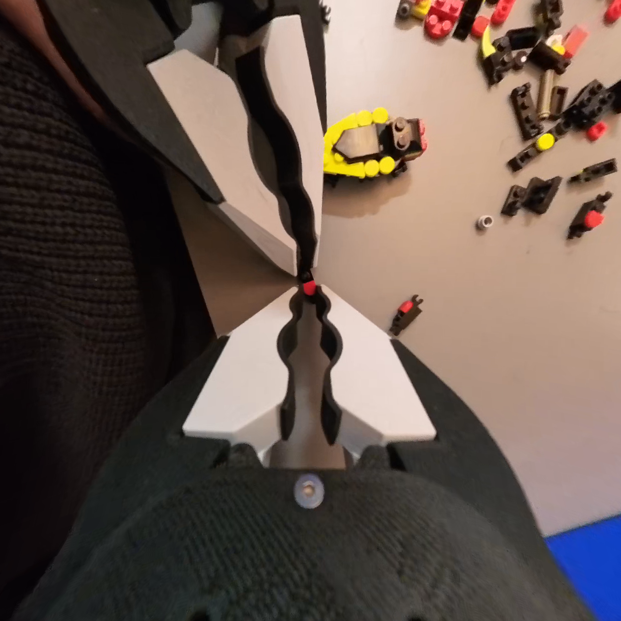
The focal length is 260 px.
distance from camera to the spot at <121, 560>: 0.04 meters.
3D dist the spot at <553, 454> to the spot at <269, 321>: 0.22 meters.
the spot at <563, 227> camera depth: 0.16 meters.
viewer distance to the spot at <553, 454>: 0.18 meters.
